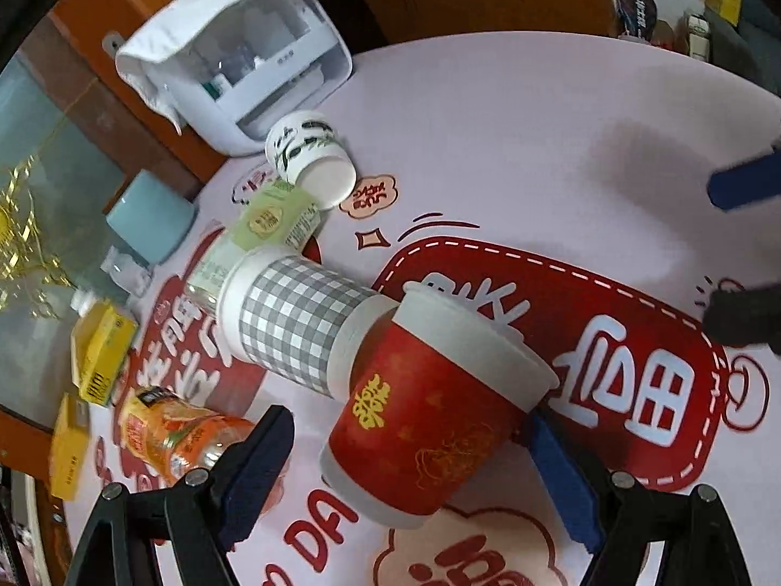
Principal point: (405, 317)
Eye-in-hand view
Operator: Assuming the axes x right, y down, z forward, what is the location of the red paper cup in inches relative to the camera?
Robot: (0.5, 0.8, 3.8)
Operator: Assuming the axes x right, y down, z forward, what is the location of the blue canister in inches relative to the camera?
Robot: (-14.0, -5.7, 13.7)
